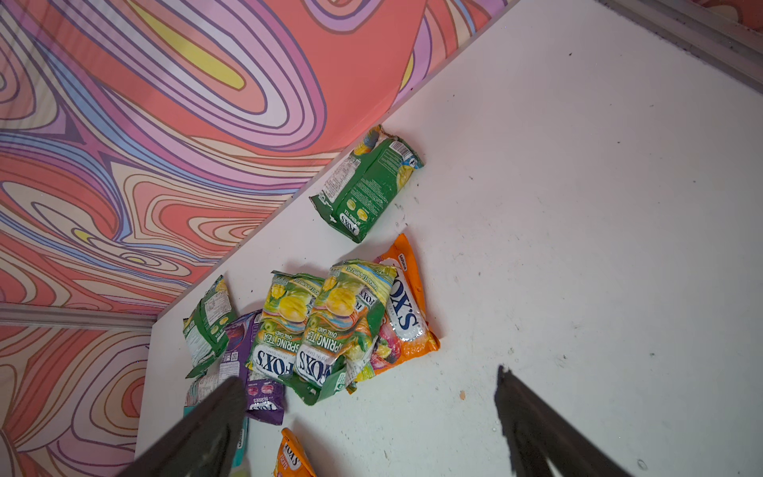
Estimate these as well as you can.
Lengthwise, the green snack pouch at (372, 174) comes in at around 0.16 metres.
The segment joining the orange pouch at (290, 461) and the green snack pouch at (372, 174) has a length of 0.36 metres.
From the lens, the green snack pouch at (372, 174) is about 0.39 metres away.
